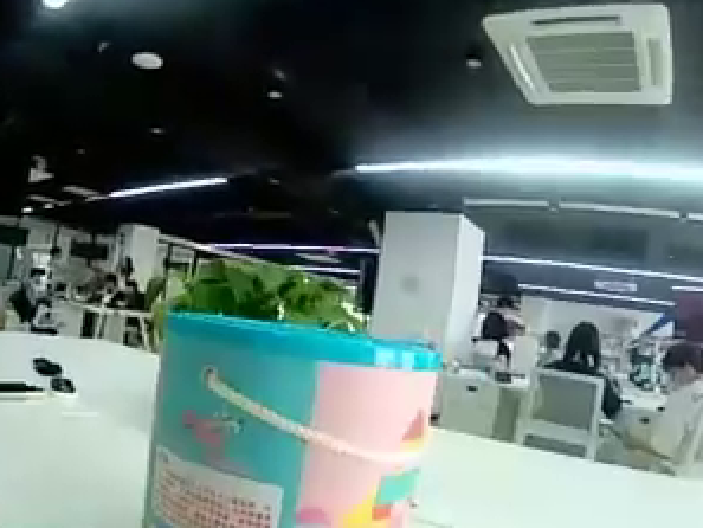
**what depth is the spot at pixel (173, 299) at**
0.75 m

**Okay, the spot at pixel (460, 271) versus the spot at pixel (200, 129): which one's closer to the camera?**
the spot at pixel (200, 129)

**Say the depth of the spot at pixel (157, 41).**
3.06 m

**camera to the spot at pixel (55, 264) distance pls**
5.96 m

**Compare the depth of the spot at pixel (531, 280) and the spot at pixel (436, 320). Which is farther?**
the spot at pixel (531, 280)

**What is the direct line distance between the spot at pixel (200, 129) and the spot at pixel (173, 299)?**
4.12 m

